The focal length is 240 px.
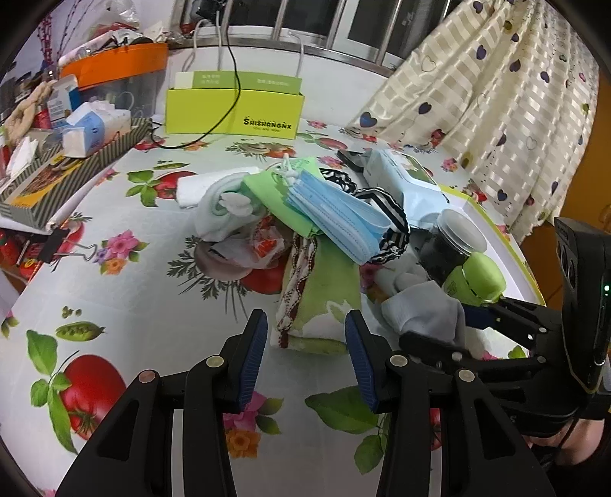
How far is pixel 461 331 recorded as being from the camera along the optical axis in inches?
5.91

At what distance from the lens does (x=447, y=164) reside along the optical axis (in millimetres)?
527

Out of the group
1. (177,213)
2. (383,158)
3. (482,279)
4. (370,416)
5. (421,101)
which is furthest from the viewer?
(421,101)

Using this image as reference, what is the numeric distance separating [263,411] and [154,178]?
29.5cm

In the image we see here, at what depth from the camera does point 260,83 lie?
0.336 metres

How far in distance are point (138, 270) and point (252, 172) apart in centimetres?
16.1

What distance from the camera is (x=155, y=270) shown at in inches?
6.65

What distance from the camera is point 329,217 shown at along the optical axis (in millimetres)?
163

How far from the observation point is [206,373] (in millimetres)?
70

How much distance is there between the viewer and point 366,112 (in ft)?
1.746

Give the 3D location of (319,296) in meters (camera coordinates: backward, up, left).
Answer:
(-0.149, -0.026, -0.010)

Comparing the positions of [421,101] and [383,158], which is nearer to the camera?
[383,158]

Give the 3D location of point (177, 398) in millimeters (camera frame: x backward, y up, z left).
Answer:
(-63, -50, 44)

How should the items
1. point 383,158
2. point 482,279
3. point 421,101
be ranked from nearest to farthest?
1. point 482,279
2. point 383,158
3. point 421,101

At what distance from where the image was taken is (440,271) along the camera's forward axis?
23.4 cm

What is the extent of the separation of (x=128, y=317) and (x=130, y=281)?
35mm

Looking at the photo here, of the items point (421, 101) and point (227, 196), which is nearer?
point (227, 196)

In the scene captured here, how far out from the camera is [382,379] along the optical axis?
0.070 meters

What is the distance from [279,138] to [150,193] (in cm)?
28.8

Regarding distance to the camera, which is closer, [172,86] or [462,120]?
[172,86]

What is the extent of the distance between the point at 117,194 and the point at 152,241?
117 mm

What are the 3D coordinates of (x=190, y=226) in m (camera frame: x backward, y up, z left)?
(-0.212, 0.030, 0.112)

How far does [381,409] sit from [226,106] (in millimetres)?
474
